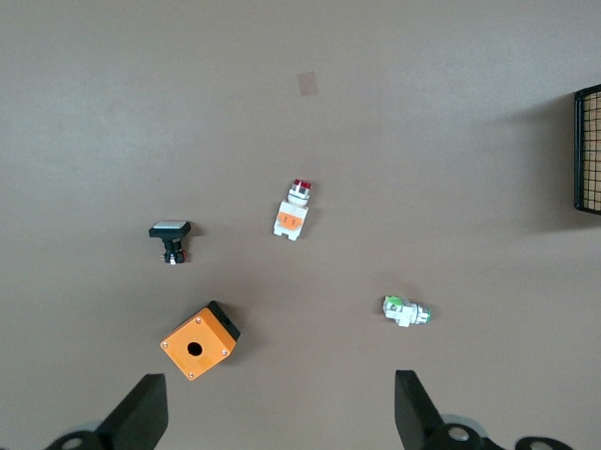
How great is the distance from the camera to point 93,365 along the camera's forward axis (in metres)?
0.632

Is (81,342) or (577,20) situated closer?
(577,20)

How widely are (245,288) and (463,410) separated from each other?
0.392 meters

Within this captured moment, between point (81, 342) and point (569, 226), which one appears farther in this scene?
point (81, 342)

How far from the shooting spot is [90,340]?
24.57 inches

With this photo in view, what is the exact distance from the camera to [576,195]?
20.27 inches

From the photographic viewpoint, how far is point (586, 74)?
1.608 ft

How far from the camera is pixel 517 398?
580 millimetres

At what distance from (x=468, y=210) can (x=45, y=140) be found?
2.017 ft

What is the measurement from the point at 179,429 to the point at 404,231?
1.624 ft

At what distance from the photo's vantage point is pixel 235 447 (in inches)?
25.16

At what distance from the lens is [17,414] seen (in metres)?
0.662

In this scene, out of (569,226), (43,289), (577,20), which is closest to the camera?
(577,20)

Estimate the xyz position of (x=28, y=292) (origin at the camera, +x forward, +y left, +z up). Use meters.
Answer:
(0.617, 0.434, -0.108)

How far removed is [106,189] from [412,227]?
1.476 feet

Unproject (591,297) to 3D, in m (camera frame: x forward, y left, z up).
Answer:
(0.542, -0.419, -0.105)

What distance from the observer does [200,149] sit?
551 millimetres
